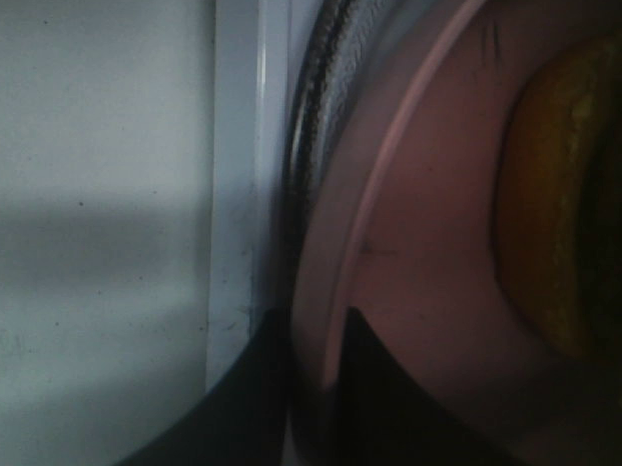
> Tell which is farther away: the spot at pixel x=570, y=169 or the spot at pixel x=51, y=382.
spot at pixel x=51, y=382
> distance from camera to the spot at pixel x=197, y=97 (centimeters)? Digits only.
16.7
> What's the distance to the spot at pixel x=141, y=380 from the camera position (centimeters)? Digits only.
17.2
> depth from camera for the spot at pixel x=260, y=306
Answer in centimeters. Digits only.
11.9
> Judging from the image, how far is the spot at pixel x=570, y=169 from the spot at pixel x=93, y=166 (centimeters)? Digits only.
13.4
> Is the spot at pixel x=93, y=166 less than 40 centimeters out from the lens? Answer yes or no.
yes
